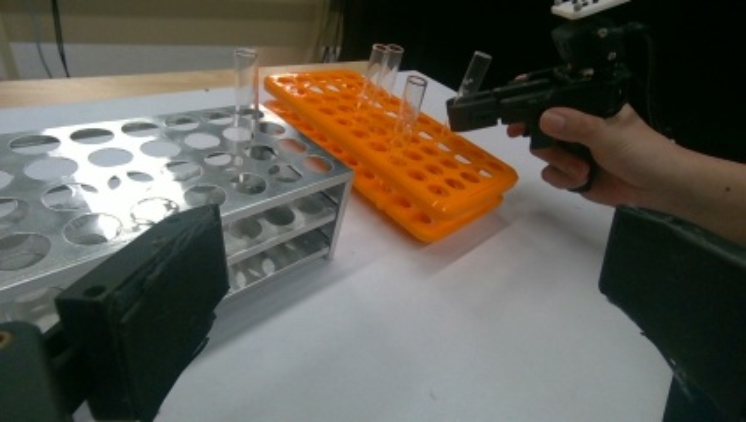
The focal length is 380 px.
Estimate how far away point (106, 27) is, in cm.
128.6
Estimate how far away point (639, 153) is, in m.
0.304
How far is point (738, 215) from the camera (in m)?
0.307
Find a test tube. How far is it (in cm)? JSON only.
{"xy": [245, 55], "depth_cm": 23.5}
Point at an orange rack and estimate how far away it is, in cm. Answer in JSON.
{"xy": [433, 180], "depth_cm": 30.0}
